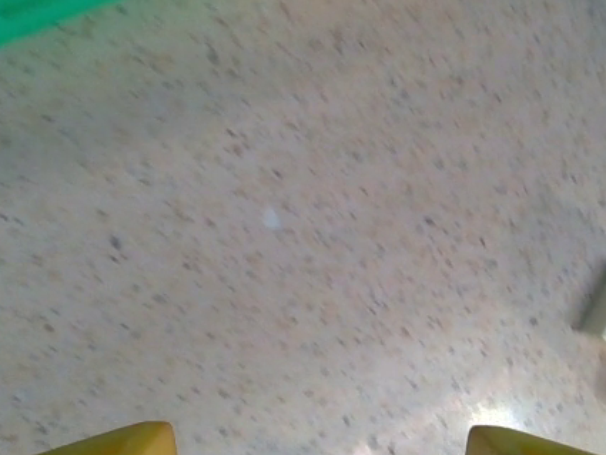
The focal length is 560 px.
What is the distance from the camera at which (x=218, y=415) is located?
0.229 metres

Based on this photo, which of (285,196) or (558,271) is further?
(558,271)

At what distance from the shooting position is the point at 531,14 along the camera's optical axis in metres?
0.269

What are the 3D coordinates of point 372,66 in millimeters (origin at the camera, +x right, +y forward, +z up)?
(31, 249, 71)

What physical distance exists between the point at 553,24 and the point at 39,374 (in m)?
0.280

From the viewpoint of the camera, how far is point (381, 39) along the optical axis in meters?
0.250

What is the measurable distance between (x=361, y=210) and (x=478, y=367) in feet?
0.309

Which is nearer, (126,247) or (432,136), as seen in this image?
(126,247)

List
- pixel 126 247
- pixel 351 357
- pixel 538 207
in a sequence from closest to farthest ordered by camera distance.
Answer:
pixel 126 247 < pixel 351 357 < pixel 538 207

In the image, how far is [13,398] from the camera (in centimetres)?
21.1

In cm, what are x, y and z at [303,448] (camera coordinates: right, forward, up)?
(0.0, 23.8, -9.6)

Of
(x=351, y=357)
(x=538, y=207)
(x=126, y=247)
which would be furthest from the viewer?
(x=538, y=207)

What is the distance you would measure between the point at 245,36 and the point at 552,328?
0.199 m

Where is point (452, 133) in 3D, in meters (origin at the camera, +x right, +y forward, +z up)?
(0.069, 0.258, 0.043)

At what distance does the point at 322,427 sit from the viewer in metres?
0.240

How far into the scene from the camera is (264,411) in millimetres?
234

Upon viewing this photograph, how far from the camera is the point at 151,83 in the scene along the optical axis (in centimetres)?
22.6

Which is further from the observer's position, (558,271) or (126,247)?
(558,271)

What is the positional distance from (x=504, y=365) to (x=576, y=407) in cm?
4.9

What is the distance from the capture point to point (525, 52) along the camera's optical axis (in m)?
0.268

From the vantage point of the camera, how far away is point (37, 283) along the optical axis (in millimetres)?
214

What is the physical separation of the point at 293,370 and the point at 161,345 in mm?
56

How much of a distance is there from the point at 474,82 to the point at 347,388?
153mm
